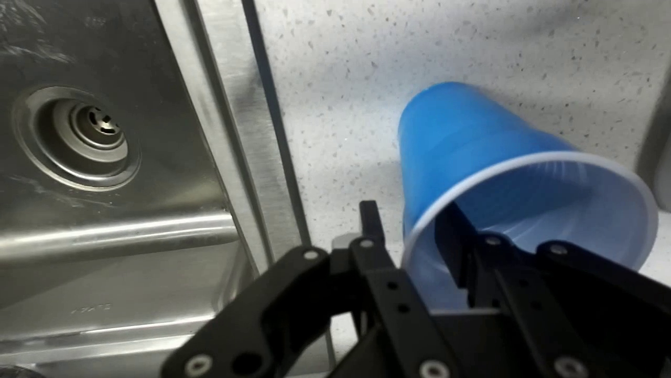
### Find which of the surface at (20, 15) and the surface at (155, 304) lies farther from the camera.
the surface at (155, 304)

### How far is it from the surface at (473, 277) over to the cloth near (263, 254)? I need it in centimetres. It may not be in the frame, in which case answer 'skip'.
skip

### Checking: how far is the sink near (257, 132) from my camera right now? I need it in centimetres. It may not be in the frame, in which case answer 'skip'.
About 23.7 cm.

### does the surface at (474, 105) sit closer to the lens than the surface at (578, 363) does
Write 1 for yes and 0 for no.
0

